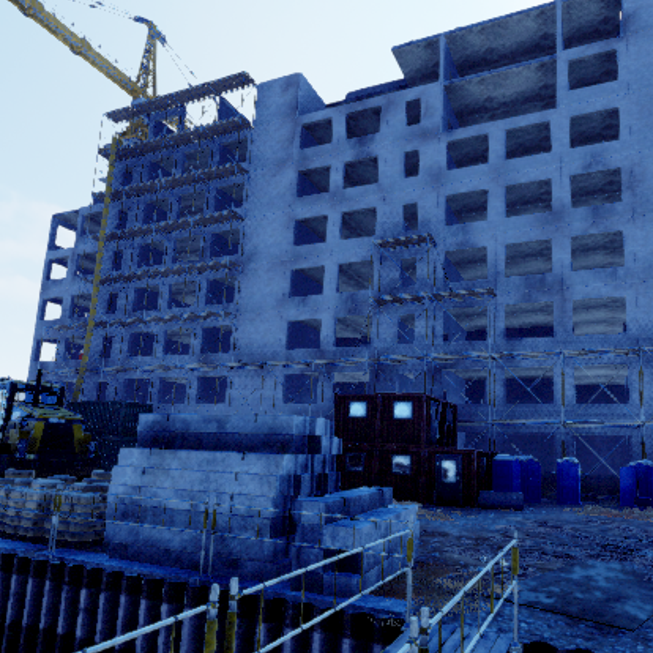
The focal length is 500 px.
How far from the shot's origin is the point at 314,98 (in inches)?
1791

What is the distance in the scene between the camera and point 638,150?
95.3 ft

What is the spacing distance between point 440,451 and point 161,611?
53.0 ft

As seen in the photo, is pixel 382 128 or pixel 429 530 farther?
pixel 382 128

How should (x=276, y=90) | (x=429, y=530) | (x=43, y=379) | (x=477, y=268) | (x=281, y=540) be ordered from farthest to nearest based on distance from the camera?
(x=43, y=379)
(x=276, y=90)
(x=477, y=268)
(x=429, y=530)
(x=281, y=540)

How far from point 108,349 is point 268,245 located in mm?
19658

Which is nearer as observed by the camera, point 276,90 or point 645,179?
point 645,179

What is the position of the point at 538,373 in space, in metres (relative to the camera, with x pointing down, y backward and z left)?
(3.27, -33.65, -14.93)

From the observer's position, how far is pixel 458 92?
37.4 m

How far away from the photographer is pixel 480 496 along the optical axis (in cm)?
2150

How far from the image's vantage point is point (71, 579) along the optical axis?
32.7 feet

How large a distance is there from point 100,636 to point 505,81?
3865cm

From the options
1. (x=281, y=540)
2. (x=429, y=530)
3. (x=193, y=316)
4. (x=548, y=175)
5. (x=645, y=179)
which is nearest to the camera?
(x=281, y=540)

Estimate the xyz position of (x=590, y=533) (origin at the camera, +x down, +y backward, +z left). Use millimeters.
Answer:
(7105, -15695, -9054)

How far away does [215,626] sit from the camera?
339 centimetres

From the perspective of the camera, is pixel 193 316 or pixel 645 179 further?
pixel 193 316

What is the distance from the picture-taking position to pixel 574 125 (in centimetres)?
3308

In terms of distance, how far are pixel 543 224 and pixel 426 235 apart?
287 inches

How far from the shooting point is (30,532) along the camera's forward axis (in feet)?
40.1

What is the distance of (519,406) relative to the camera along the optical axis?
2876 cm

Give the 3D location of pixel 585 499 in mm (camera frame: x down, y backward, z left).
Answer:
(9617, -25736, -14466)

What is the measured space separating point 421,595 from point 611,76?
3827 centimetres

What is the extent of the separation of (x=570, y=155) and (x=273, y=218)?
2201cm
